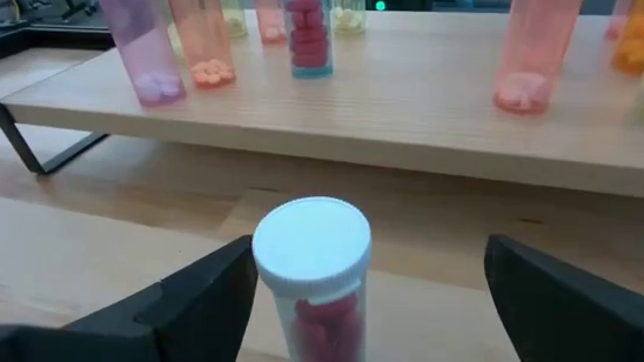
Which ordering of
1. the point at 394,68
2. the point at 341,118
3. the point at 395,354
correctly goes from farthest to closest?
the point at 394,68
the point at 341,118
the point at 395,354

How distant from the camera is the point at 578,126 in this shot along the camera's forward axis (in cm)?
15.6

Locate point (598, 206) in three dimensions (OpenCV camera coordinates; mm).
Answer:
(139, 13, 189)

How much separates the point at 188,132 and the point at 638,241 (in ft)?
0.689

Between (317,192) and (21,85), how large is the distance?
1.082ft

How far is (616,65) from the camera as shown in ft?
0.649

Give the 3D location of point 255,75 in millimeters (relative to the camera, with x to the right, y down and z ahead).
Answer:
(-37, -59, 221)

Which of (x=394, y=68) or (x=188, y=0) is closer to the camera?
(x=188, y=0)

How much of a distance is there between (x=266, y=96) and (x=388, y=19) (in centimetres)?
16.2

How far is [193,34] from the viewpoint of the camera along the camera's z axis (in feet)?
0.614

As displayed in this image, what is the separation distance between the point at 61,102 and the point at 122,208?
0.062 meters

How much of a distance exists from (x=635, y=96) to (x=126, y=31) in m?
0.228

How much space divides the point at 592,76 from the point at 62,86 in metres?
0.289

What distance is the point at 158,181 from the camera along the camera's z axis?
0.230 metres

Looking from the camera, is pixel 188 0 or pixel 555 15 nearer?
pixel 555 15

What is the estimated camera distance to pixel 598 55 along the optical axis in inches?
8.55

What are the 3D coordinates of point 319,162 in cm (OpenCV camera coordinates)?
(-0.2, -1.1, 23.6)

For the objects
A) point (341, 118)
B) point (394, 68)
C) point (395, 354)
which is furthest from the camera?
point (394, 68)

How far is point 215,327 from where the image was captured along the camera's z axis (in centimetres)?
8.1

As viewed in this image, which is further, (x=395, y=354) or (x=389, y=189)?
(x=389, y=189)

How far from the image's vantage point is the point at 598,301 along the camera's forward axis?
2.57 inches

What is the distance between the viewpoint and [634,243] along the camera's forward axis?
0.167m

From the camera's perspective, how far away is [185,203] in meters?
0.211
